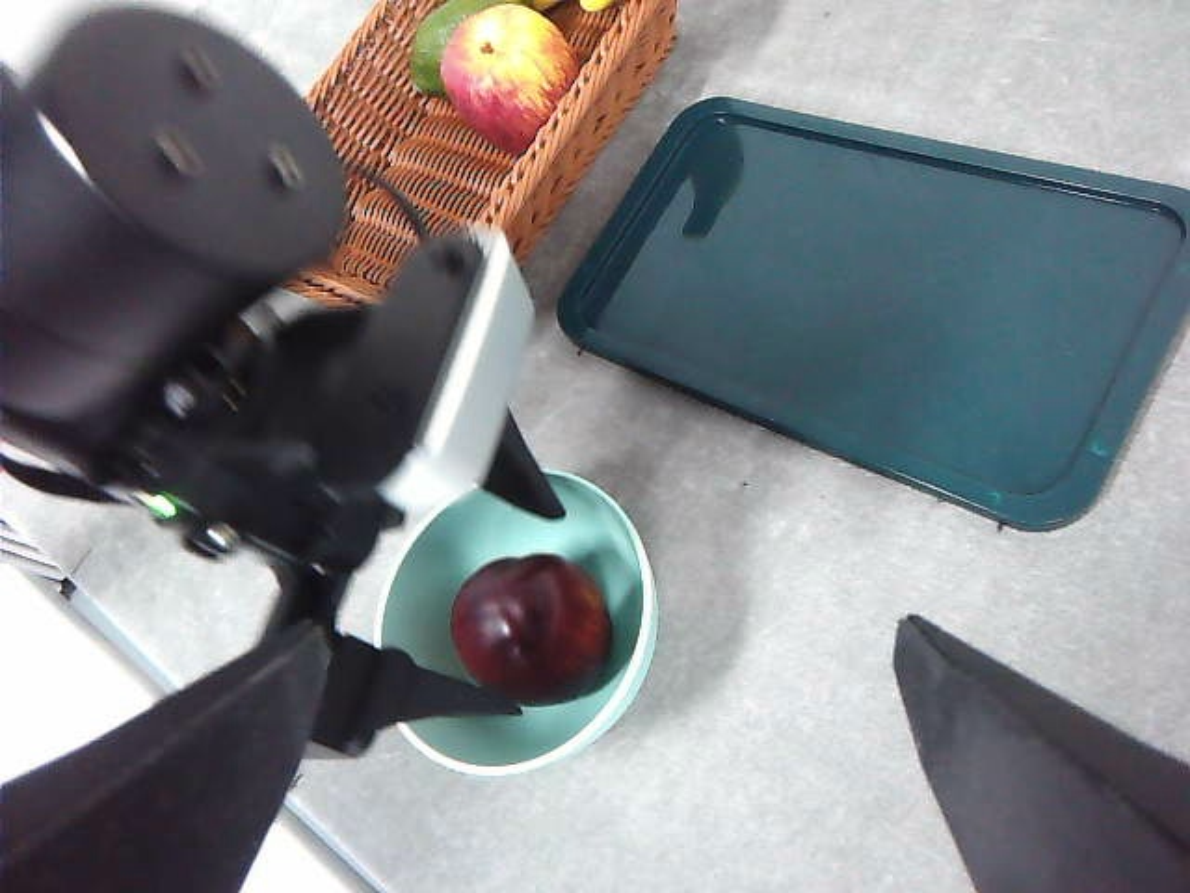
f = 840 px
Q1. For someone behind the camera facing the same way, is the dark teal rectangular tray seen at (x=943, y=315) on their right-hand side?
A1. yes

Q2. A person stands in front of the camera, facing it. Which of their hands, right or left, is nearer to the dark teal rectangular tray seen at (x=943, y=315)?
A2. left

